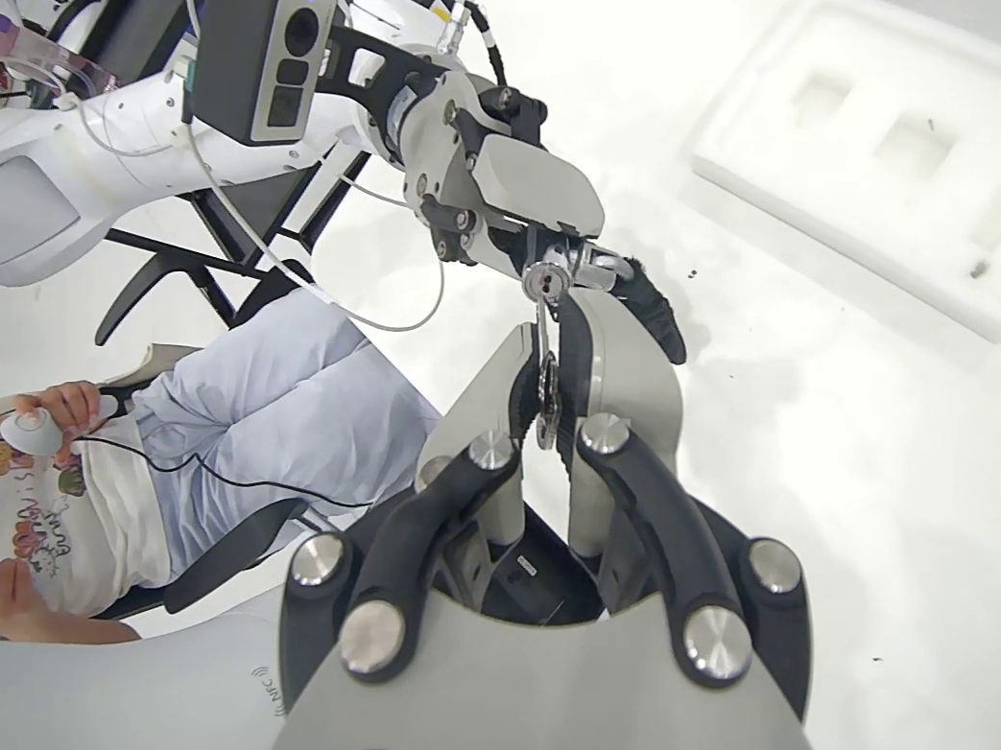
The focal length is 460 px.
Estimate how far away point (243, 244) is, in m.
1.037
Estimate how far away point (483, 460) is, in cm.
8.3
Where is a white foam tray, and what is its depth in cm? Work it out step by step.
Location: (937, 156)
Endpoints: (858, 261), (984, 40)
Apparent span = √((984 - 858)² + (261 - 40)²) = 254 px
Real span ≈ 21.5 cm
Distance from the camera = focal length · real span / apparent span = 460 · 21.5 / 254 = 38.9 cm
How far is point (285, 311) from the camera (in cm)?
75.6
